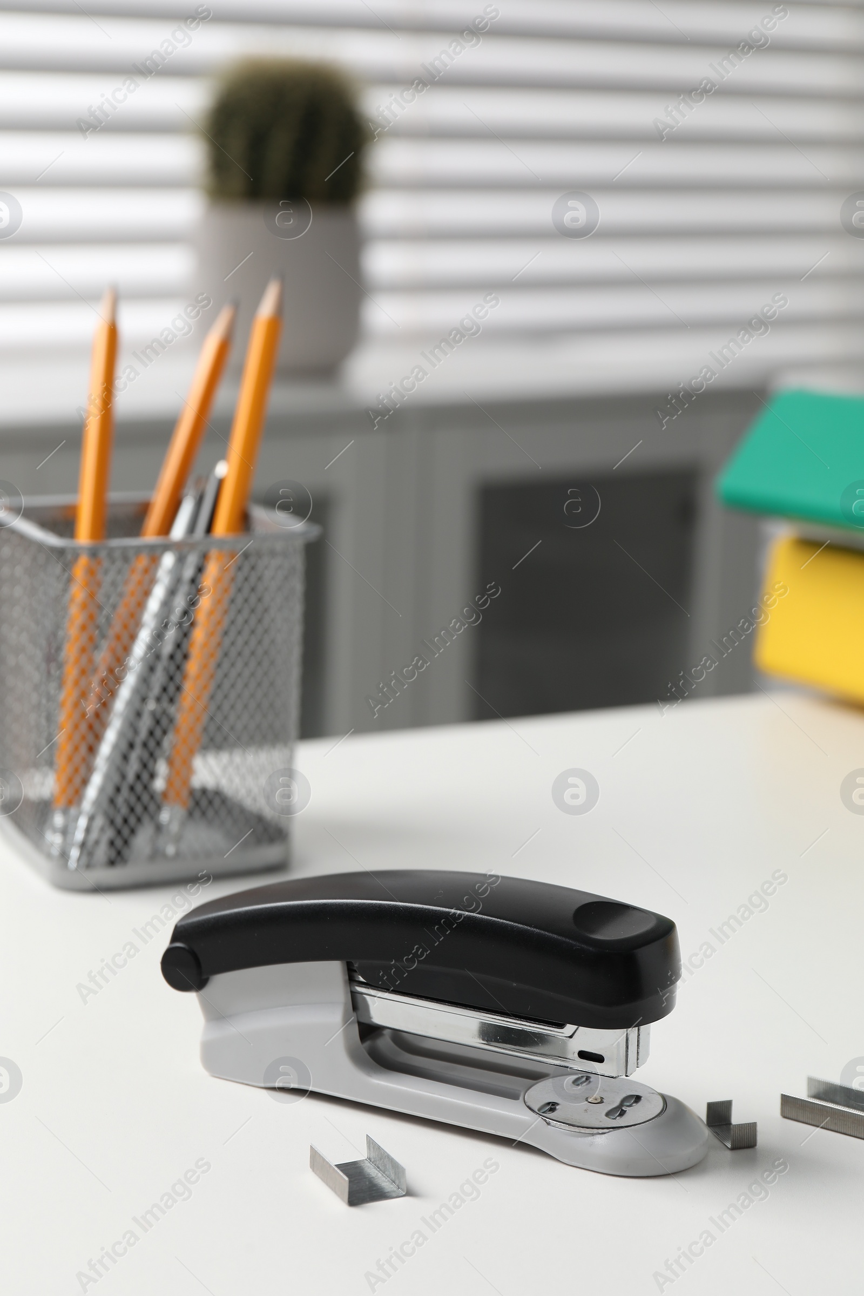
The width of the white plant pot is 12.2 cm.
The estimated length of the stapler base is 12.6 cm.
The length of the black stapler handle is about 11.8 cm.
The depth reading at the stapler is 55.8 cm.
